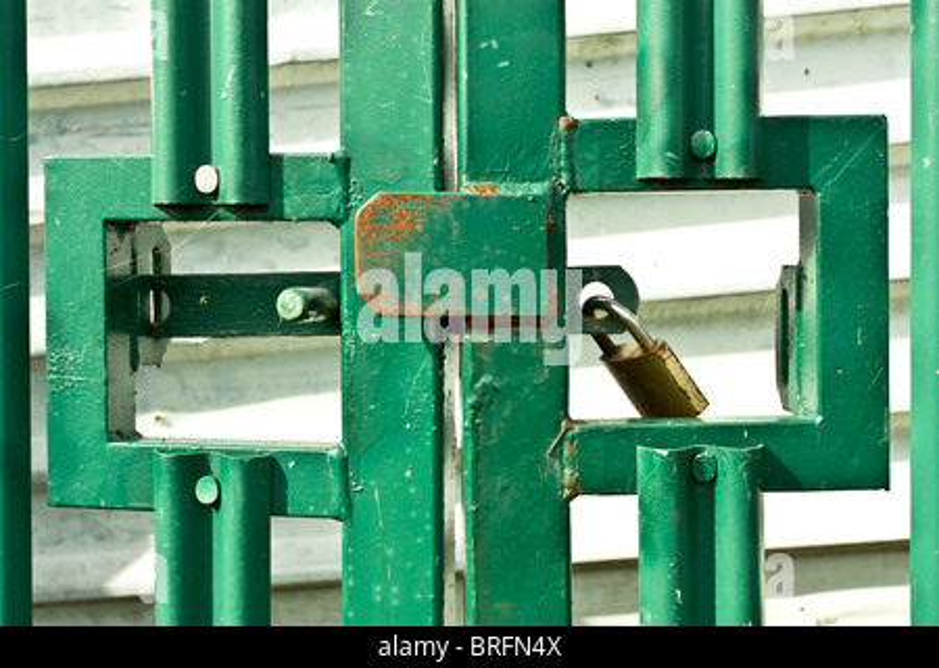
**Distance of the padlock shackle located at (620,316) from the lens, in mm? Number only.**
735

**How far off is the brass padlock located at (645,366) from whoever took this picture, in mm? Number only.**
741

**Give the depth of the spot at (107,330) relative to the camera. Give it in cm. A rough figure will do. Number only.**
71

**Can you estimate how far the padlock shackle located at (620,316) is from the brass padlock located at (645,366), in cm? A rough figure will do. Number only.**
3

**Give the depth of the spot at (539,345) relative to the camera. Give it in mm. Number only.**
695

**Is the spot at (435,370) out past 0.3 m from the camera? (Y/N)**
Y

